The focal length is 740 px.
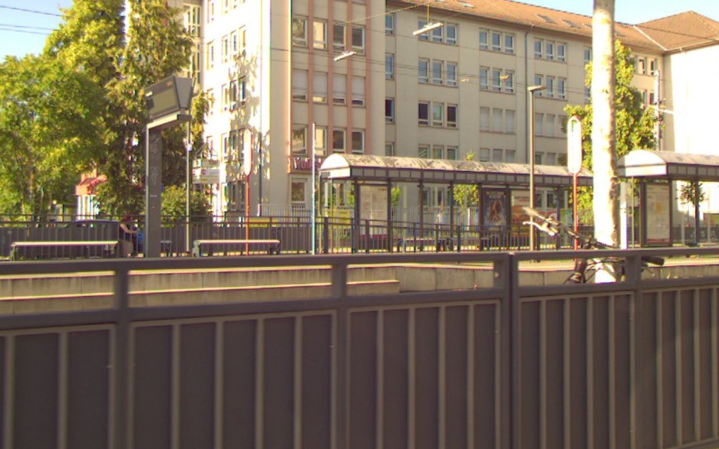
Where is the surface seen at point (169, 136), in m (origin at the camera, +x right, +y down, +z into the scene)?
(-11.10, -4.92, 42.01)

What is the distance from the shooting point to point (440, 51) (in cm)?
5924

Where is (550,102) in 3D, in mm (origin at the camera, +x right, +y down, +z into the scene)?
(16762, -10418, 66424)

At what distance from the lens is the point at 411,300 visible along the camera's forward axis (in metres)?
12.3

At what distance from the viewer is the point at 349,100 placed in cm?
4756

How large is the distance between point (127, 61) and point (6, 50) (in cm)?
662

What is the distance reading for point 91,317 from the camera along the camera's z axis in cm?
968

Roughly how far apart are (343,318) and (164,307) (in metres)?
2.88

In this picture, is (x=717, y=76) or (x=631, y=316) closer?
(x=631, y=316)

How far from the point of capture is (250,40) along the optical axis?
45703 millimetres

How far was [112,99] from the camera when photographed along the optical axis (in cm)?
4116

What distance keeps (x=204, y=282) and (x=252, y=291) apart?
883mm

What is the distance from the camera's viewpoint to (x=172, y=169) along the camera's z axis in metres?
43.0

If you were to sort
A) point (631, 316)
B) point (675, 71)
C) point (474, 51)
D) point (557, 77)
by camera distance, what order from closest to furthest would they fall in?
point (631, 316) < point (474, 51) < point (557, 77) < point (675, 71)

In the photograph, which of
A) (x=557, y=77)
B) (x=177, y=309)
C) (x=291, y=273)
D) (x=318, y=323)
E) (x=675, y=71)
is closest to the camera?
(x=318, y=323)

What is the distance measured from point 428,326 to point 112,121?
37.3m

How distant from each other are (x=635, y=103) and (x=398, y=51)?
1897cm

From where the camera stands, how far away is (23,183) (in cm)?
3825

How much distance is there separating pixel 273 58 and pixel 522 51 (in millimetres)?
28162

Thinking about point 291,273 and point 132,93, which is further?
point 132,93

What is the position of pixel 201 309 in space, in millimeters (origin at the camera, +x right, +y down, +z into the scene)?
(-2346, 1205, 10782)

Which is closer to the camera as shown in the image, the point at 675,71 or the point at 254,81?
the point at 254,81

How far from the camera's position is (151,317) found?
32.5 ft
